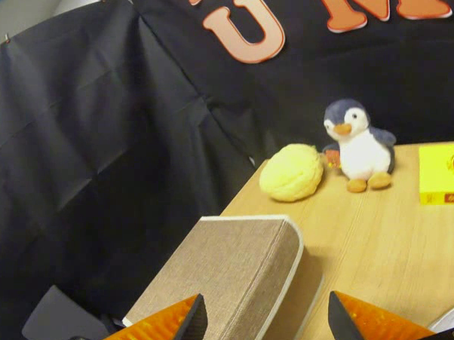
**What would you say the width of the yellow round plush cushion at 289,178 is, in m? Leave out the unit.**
0.148

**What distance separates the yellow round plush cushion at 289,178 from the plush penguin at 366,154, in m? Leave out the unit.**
0.204

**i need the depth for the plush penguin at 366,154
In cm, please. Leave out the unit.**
54.6

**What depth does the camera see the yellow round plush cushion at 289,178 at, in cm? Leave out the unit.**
62.2

